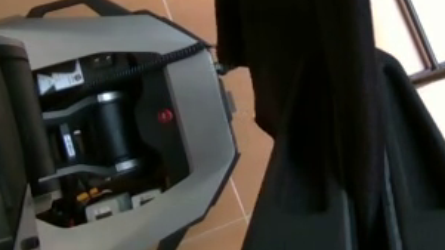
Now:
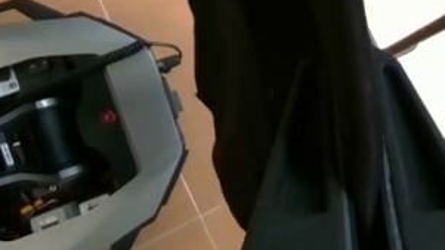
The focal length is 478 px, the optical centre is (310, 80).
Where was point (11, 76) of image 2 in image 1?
[76, 68]
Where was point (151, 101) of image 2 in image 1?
[207, 102]
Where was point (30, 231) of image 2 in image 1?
[85, 220]
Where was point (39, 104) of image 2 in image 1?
[101, 97]
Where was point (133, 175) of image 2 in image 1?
[186, 174]
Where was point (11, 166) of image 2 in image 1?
[72, 157]
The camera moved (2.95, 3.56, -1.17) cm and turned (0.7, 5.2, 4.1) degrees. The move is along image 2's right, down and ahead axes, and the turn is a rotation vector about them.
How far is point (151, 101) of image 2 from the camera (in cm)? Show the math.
In image 1: (207, 102)
Lens distortion: small
With the camera's turn undone = (207, 102) rotated by (-0.7, -5.2, -4.1) degrees = (163, 118)
Parallax in y = 118 - 101 = 17 px
Pixels from centre = 118 - 80 = 38 px
Depth = (focal length * move down - pixels from centre * move ahead) / parallax = (478 * 3.56 - 38 * (-1.17)) / 17 = (1701.68 - (-44.46)) / 17 = 1746.14 / 17 = 102.7 cm
